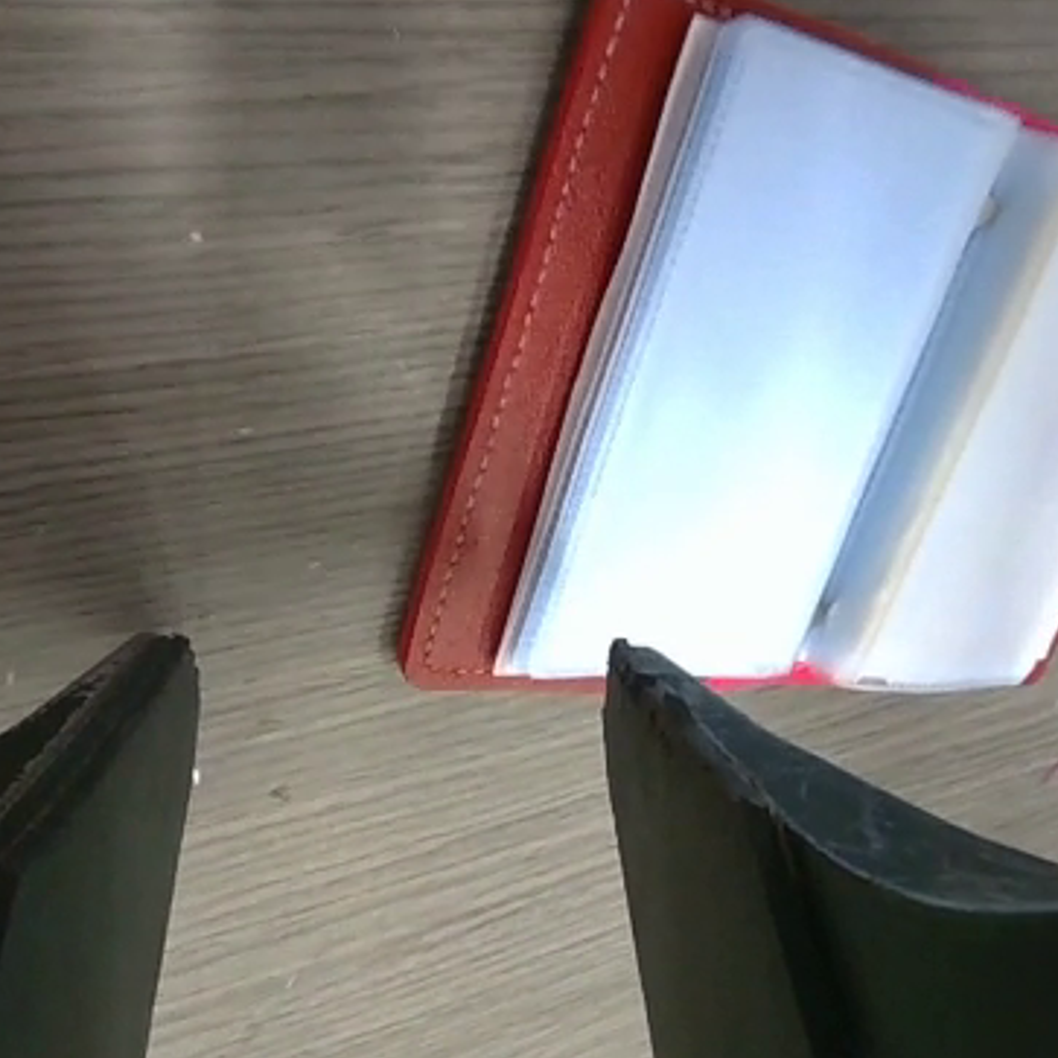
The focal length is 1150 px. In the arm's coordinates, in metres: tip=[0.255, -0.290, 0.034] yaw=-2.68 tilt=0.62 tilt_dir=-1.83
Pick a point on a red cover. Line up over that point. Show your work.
Red cover: at (590, 170)
Where the gripper would land: (339, 604)
Offset right in the picture ≈ 0.033 m
Offset up in the picture ≈ 0.060 m
Picture right, in the arm's axes = (cos(yaw), sin(yaw)) = (cos(-2.68), sin(-2.68)) = (-0.895, -0.445)
Picture up, in the arm's axes = (-sin(yaw), cos(yaw)) = (0.445, -0.895)
Move = offset right × picture right + offset up × picture up = 0.033 × (-0.895, -0.445) + 0.060 × (0.445, -0.895) = (-0.003, -0.068) m
Target = tip + move = (0.255, -0.290) + (-0.003, -0.068) = (0.252, -0.358) m
Length of the move = √((-0.003)² + (-0.068)²) = 0.068 m
Lined up already (within 0.02 m)? 0.068 ≥ 0.02, so no
